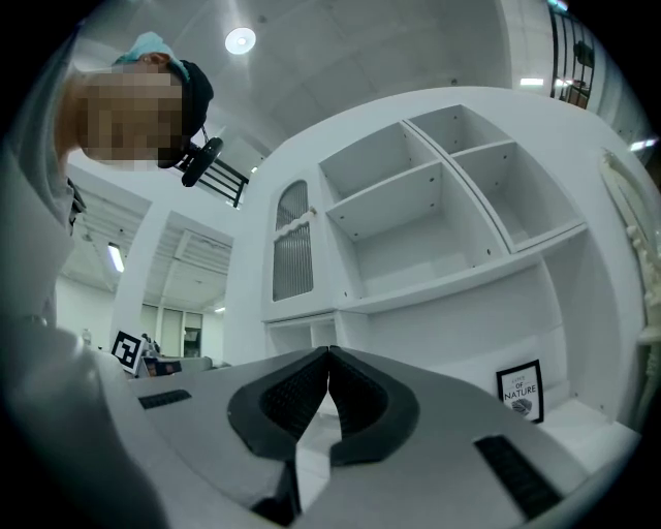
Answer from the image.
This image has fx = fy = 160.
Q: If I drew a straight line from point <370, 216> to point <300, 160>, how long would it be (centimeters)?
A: 121 cm
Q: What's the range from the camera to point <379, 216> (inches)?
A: 21 in
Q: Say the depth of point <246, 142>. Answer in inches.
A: 100 in
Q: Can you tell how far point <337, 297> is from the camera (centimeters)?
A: 39 cm
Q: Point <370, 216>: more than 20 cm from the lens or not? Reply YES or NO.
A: YES
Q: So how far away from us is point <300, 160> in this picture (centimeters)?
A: 130 cm
